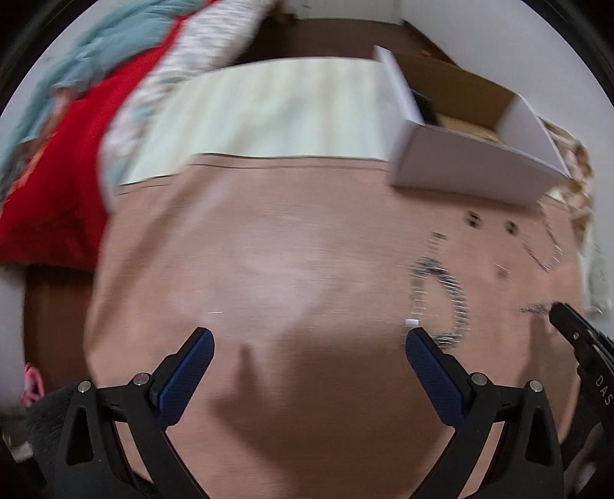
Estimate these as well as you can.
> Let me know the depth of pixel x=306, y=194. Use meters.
0.179m
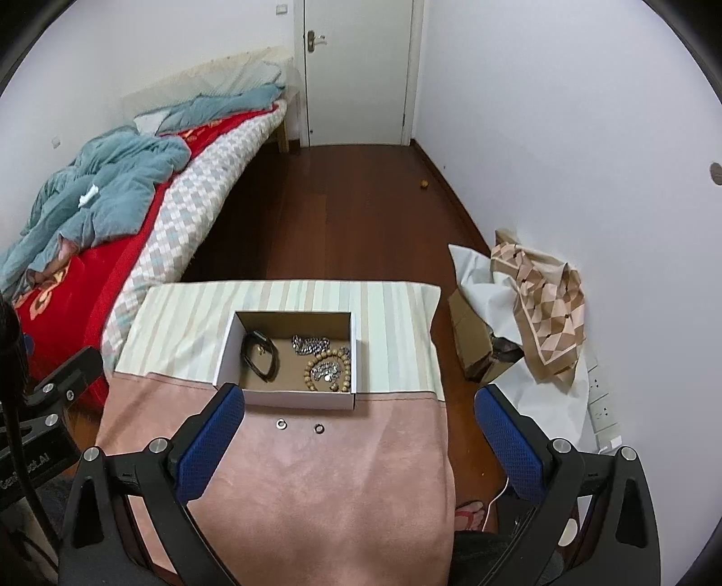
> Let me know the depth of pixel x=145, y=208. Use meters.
0.573m
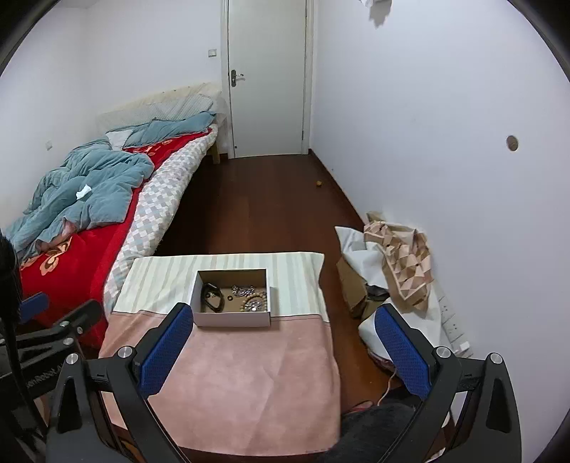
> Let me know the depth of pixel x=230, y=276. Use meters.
0.530m
